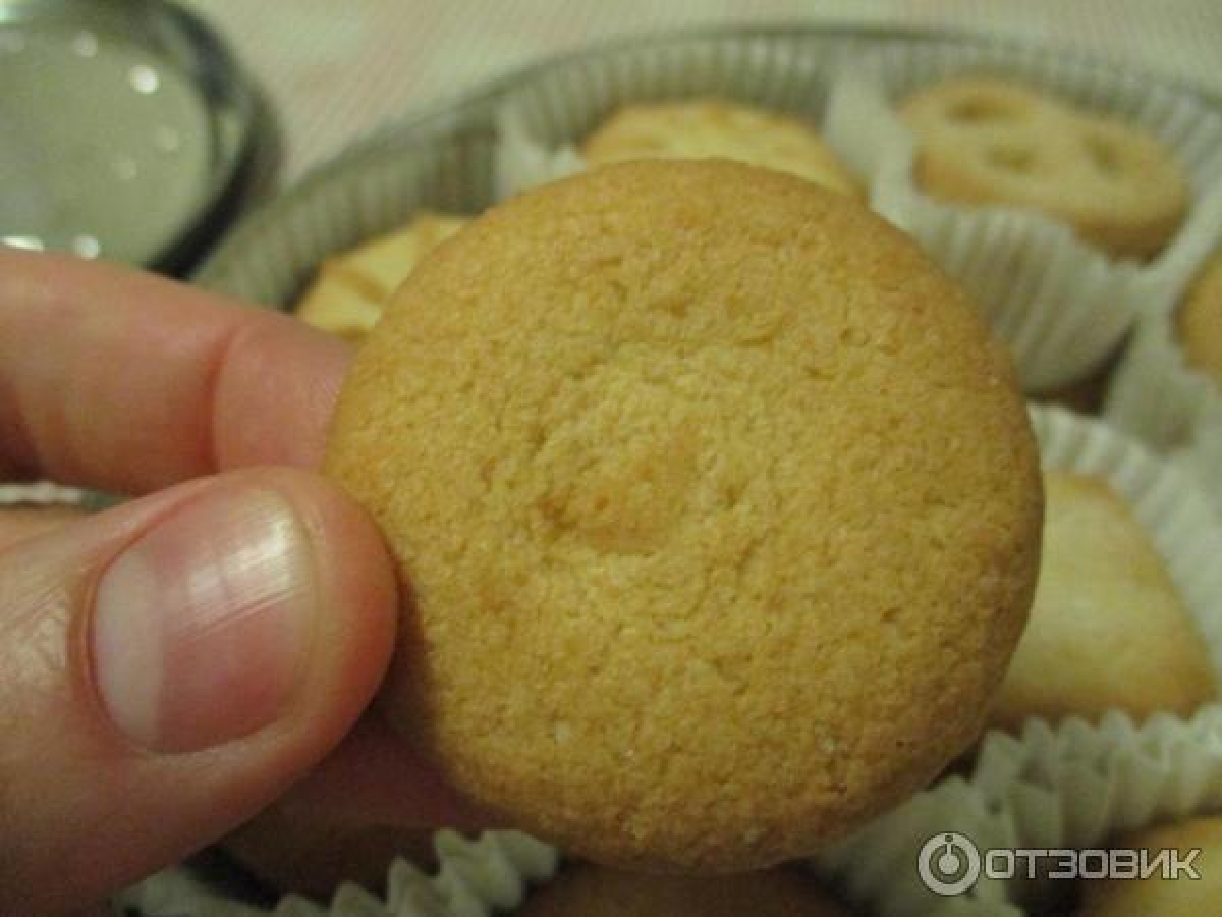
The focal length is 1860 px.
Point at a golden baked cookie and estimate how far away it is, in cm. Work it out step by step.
Location: (691, 510)
Opposite edges: (557, 186), (825, 840)
Span in the image = √((825 - 557)² + (840 - 186)²) = 707 px
Actual span ≈ 4.5 cm
Distance = focal length × actual span / span in the image = 1860 × 4.5 / 707 = 11.8 cm
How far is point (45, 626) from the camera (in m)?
0.119
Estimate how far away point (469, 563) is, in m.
0.119
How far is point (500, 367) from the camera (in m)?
0.121
